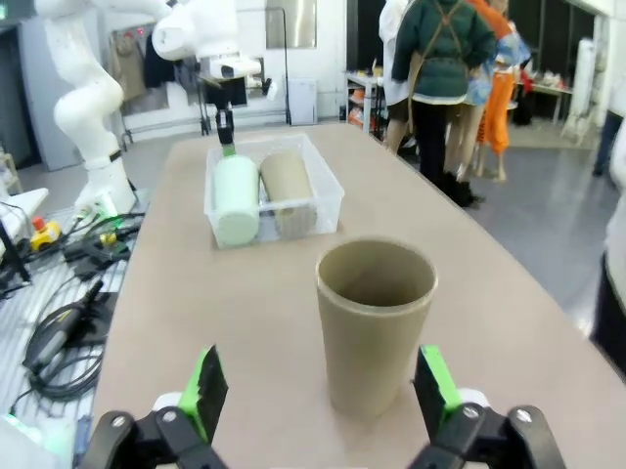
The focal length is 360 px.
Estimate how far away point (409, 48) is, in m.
1.741
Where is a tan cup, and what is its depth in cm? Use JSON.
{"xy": [377, 283], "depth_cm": 28.8}
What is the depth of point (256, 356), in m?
0.377
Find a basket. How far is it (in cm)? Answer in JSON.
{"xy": [325, 204], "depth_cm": 53.2}
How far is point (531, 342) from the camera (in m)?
0.367
